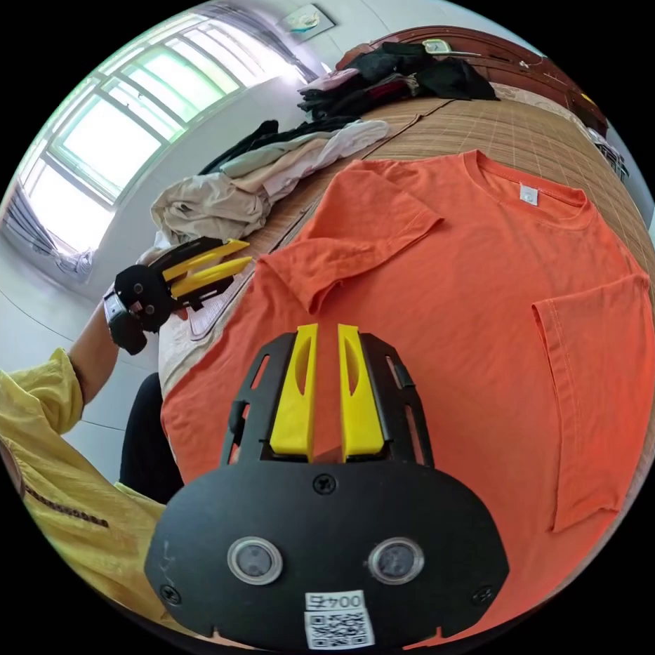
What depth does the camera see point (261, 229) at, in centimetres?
About 44.7 centimetres
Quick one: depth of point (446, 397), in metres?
About 0.145 metres
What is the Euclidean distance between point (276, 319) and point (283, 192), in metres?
About 0.397 metres
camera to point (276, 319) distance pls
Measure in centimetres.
About 27.6 centimetres
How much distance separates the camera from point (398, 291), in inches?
About 8.1 inches
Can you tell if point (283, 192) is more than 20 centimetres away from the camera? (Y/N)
Y
